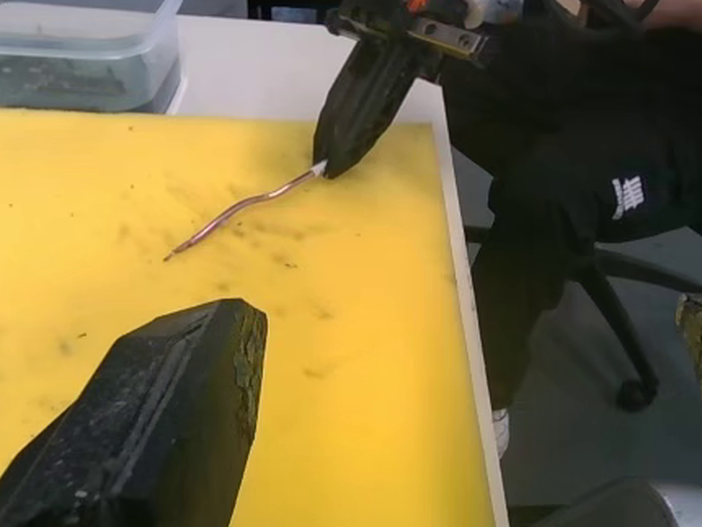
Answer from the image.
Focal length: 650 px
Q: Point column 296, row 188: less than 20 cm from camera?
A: Nope.
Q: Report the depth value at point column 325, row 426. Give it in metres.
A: 0.219 m.
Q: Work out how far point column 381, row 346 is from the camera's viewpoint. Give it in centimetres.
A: 25.0 cm.
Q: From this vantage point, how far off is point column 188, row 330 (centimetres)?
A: 8.3 cm.
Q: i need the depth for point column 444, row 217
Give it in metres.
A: 0.313 m.
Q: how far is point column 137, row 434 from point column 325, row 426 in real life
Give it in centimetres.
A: 16.0 cm.
